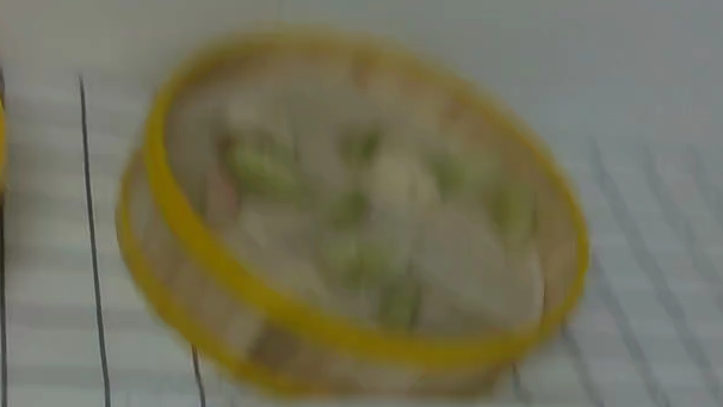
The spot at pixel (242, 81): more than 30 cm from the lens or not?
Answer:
yep
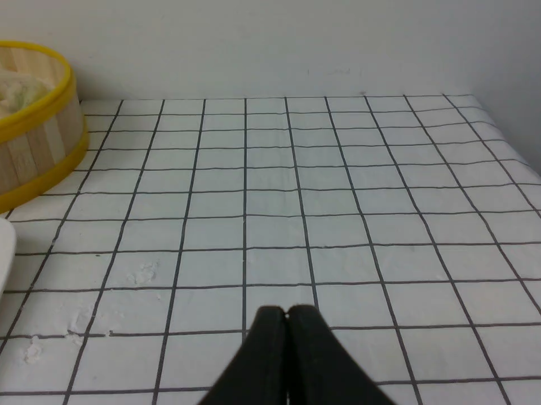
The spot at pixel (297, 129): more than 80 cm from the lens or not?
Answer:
nope
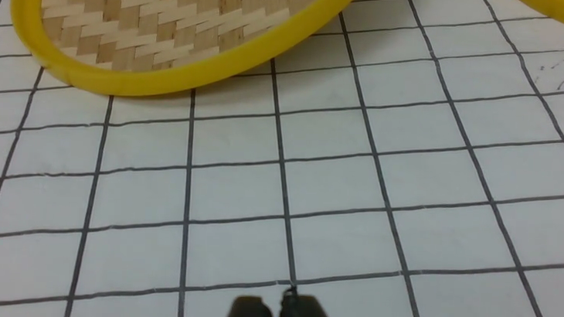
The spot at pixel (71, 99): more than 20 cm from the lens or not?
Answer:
yep
